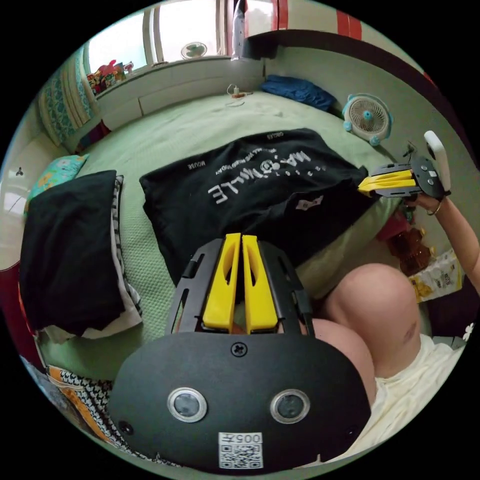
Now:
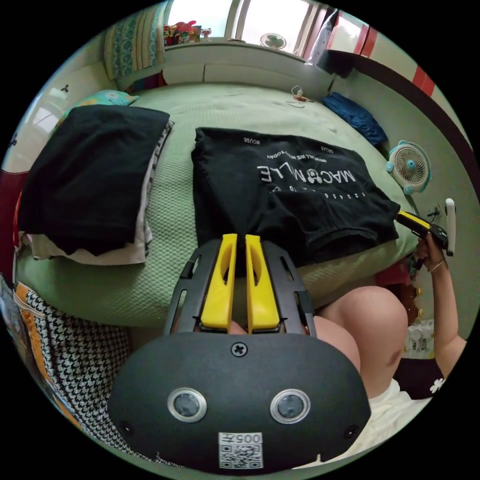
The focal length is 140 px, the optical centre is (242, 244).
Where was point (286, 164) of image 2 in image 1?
[237, 178]
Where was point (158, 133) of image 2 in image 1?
[110, 196]
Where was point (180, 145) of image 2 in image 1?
[133, 198]
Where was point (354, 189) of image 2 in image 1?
[313, 165]
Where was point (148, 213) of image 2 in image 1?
[128, 276]
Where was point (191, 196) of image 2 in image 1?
[157, 247]
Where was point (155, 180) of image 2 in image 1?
[123, 242]
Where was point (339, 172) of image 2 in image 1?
[292, 155]
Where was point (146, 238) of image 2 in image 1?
[135, 300]
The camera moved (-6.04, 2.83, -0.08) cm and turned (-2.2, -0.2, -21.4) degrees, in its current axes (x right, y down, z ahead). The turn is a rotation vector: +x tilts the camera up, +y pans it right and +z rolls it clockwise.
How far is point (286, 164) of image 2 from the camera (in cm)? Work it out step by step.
In image 1: (237, 178)
Lens distortion: too large to triangulate
Depth by eye ≈ 29.4 cm
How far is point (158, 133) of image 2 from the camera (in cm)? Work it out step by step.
In image 1: (110, 196)
Lens distortion: too large to triangulate
Depth by eye ≈ 23.7 cm
